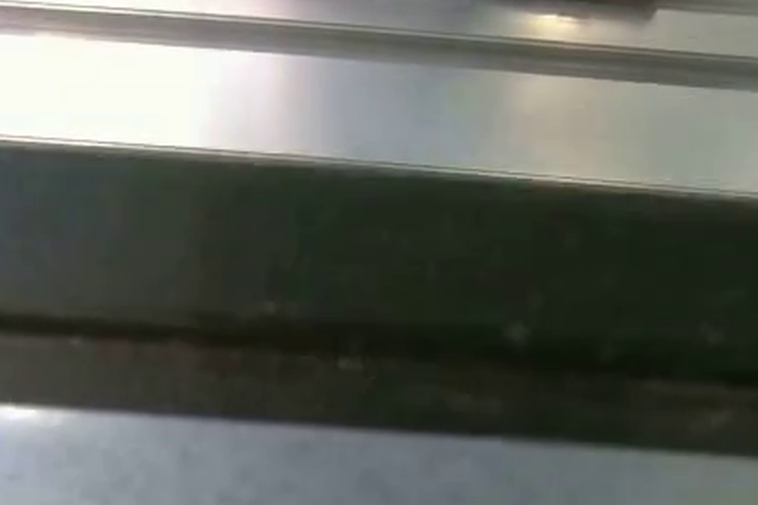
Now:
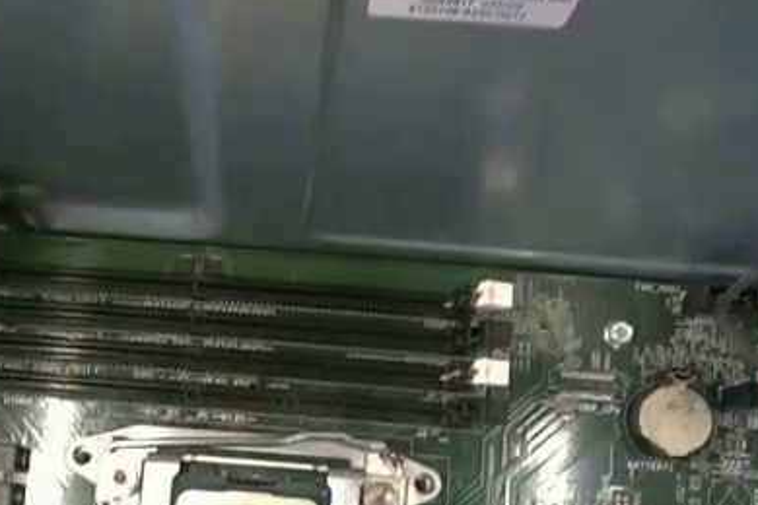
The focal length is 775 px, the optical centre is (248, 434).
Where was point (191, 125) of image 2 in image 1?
hidden
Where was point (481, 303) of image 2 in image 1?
out of view
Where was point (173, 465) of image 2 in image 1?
out of view
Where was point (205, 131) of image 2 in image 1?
hidden
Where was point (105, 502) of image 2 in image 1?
out of view
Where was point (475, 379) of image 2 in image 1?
out of view
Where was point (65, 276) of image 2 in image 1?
out of view
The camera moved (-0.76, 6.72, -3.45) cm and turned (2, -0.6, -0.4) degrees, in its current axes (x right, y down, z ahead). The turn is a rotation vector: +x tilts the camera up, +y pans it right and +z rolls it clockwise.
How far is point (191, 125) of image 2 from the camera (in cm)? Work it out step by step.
In image 1: hidden, so can't triangulate
Depth ≈ 16.0 cm
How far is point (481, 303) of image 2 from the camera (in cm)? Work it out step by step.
In image 1: out of view, so can't triangulate
Depth ≈ 20.0 cm
